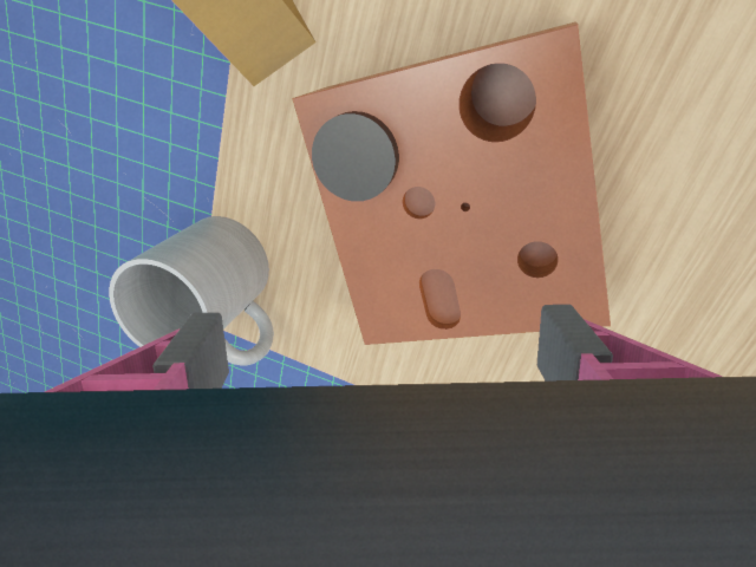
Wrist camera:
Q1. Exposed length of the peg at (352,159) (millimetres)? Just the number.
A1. 9

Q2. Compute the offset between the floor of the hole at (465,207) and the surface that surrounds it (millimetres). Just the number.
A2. 9

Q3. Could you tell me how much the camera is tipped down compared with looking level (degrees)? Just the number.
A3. 59

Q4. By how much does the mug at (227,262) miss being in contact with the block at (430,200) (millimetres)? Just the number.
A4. 73

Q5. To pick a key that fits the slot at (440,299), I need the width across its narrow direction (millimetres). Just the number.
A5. 21

